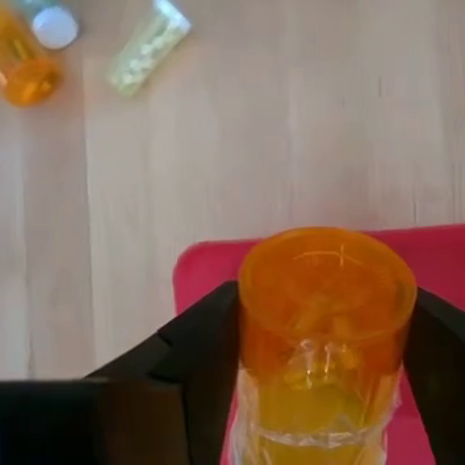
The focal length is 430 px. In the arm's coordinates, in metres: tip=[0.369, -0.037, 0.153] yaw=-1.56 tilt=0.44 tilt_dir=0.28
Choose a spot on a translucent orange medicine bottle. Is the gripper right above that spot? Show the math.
Translucent orange medicine bottle: pixel (325, 335)
Spot straight below the gripper: (325, 307)
Gap right in the picture ≈ 0.000 m
Gap up in the picture ≈ -0.004 m
Picture right, in the arm's axes = (cos(yaw), sin(yaw)) = (cos(-1.56), sin(-1.56)) = (0.011, -1.000)
Picture up, in the arm's axes = (-sin(yaw), cos(yaw)) = (1.000, 0.011)
Move = gap right × picture right + gap up × picture up = 0.000 × (0.011, -1.000) + (-0.004) × (1.000, 0.011) = (-0.004, 0.000) m
Goal = tip + move = (0.369, -0.037) + (-0.004, 0.000) = (0.365, -0.037) m
Length of the move = √((-0.004)² + 0.000²) = 0.004 m
Lined up (within 0.02 m)? 0.004 < 0.02, so yes
